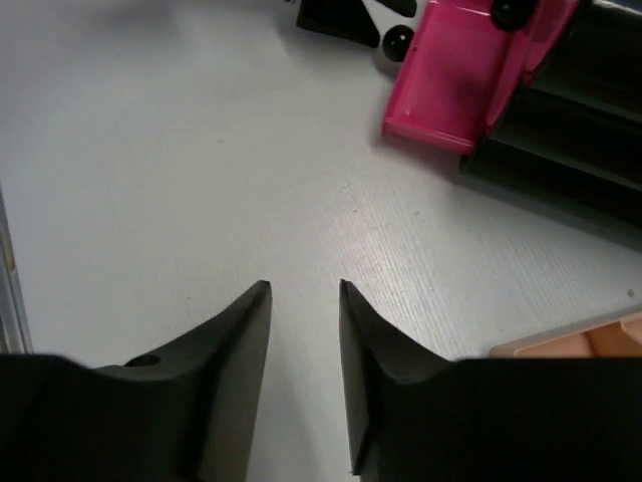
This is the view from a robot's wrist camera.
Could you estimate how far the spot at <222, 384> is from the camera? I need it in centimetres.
8.5 centimeters
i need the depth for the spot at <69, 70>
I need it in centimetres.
38.1 centimeters
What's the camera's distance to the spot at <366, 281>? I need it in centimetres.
32.9 centimeters
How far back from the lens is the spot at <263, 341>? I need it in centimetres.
14.6 centimeters
